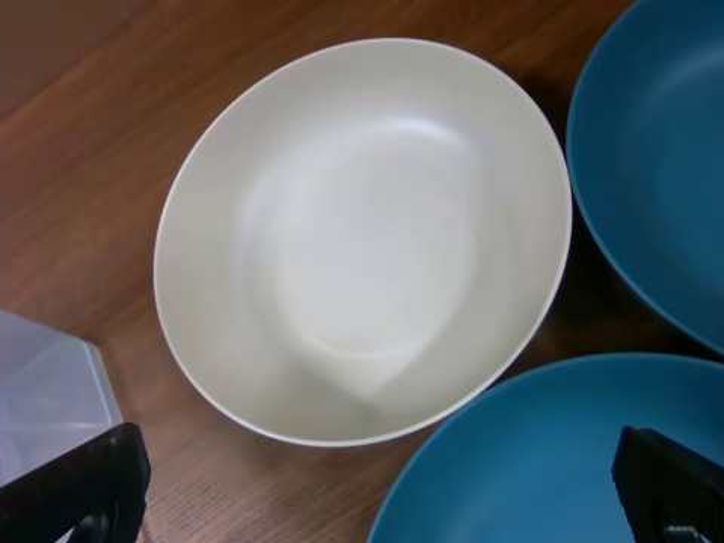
more distant: the dark blue plate at (557, 459) or the cream plate at (370, 243) - the cream plate
the surface at (287, 171) observed depth - 29.5 cm
the surface at (139, 418) depth (from camera) - 28.5 cm
the surface at (546, 471) distance from lens - 20.2 cm
